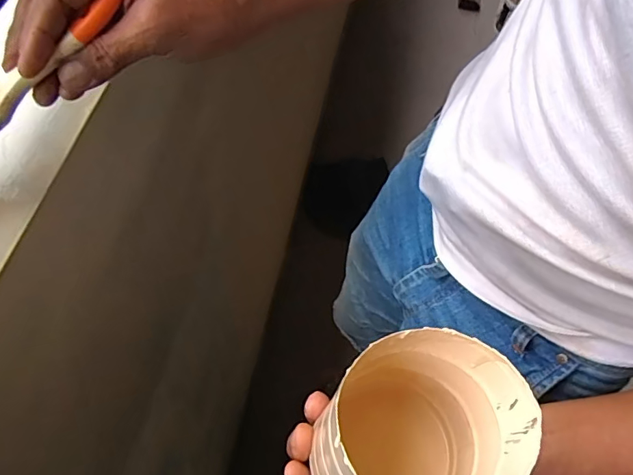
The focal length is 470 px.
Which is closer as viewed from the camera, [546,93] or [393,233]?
[546,93]

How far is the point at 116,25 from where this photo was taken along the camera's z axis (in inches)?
12.11

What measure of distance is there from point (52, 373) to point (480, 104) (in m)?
0.715

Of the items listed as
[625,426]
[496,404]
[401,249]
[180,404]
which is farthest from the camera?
[180,404]

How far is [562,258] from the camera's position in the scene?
0.289m

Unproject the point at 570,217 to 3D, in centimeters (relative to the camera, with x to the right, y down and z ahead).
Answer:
(15.2, -1.1, 27.7)

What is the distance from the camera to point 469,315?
0.405 metres

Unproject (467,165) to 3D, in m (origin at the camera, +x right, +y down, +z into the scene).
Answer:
(0.106, -0.049, 0.334)

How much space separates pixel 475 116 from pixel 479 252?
3.81 inches

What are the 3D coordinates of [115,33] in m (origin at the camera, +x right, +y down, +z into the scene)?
(-0.119, -0.119, 0.304)

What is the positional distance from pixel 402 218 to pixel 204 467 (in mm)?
917

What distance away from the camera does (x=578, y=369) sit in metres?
0.352

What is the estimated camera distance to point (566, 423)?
0.308 m

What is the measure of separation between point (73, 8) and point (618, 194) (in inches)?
12.74

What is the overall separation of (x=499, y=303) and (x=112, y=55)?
12.52 inches

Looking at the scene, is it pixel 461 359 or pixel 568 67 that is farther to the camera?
pixel 568 67

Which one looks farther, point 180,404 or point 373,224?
point 180,404

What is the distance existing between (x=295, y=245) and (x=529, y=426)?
1.565 meters

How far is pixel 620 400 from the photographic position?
12.33 inches

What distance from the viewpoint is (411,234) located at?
474mm

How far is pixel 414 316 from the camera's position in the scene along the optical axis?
453mm

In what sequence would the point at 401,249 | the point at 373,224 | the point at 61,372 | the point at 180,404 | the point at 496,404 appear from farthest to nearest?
the point at 180,404, the point at 61,372, the point at 373,224, the point at 401,249, the point at 496,404

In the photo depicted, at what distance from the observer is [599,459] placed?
29.0cm
